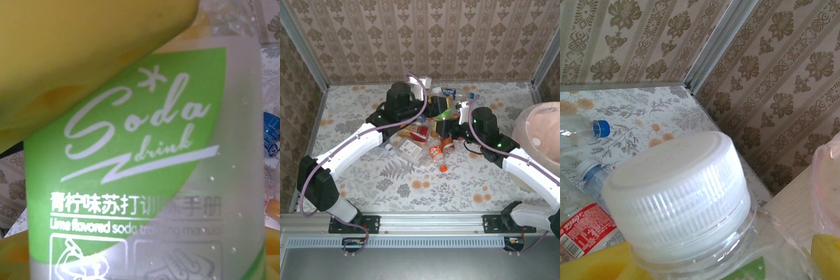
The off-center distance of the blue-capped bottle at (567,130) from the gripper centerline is 264 mm to the left.
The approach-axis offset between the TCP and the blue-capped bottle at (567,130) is 291 mm.
